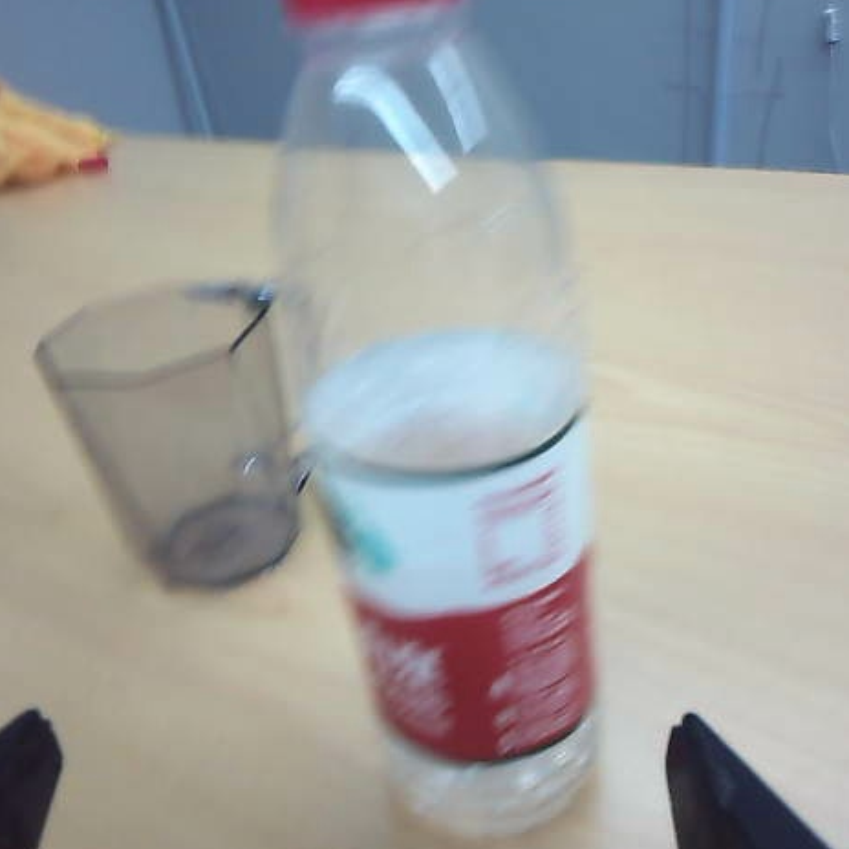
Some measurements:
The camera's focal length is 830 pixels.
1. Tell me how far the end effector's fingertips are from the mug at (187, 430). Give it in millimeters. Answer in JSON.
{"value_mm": 206}
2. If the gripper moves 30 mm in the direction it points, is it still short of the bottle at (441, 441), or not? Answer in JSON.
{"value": true}
